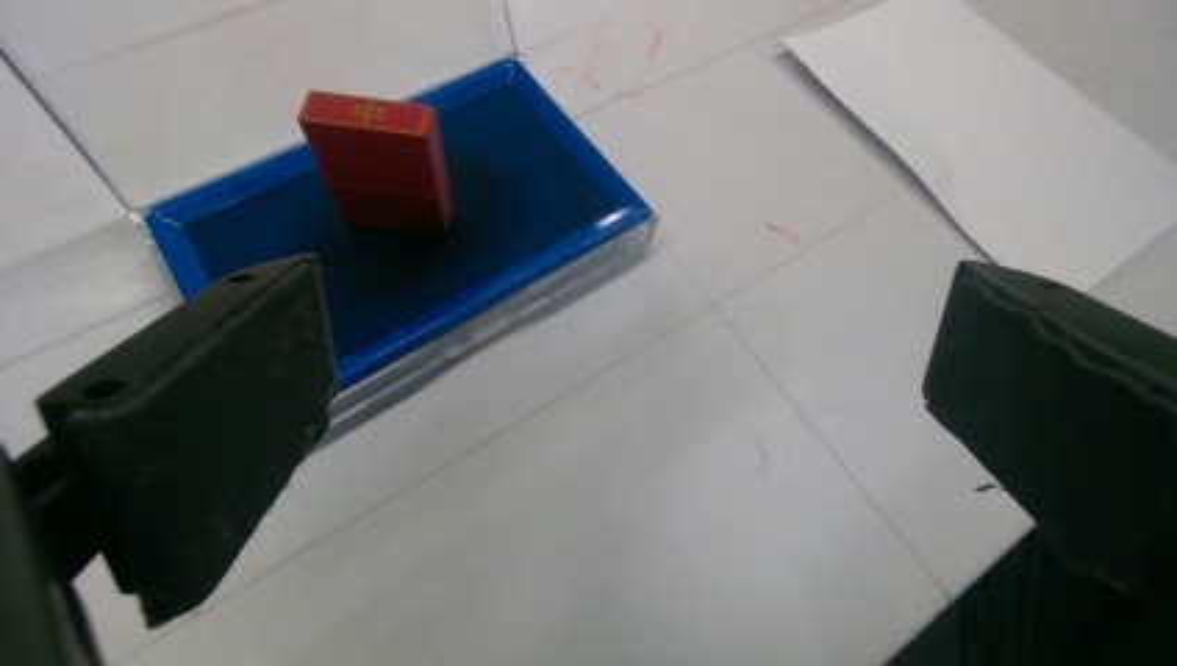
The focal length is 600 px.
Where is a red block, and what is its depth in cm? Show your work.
Pixel: (373, 137)
Edges: (319, 157), (446, 169)
Apparent size = √((446 - 319)² + (169 - 157)²) = 128 px
Physical size ≈ 3.3 cm
Distance = focal length · physical size / apparent size = 600 · 3.3 / 128 = 15.5 cm
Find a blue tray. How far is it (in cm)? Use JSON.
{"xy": [545, 203], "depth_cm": 19.4}
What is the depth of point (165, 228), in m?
0.18
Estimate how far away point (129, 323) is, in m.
0.18
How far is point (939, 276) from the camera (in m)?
0.21
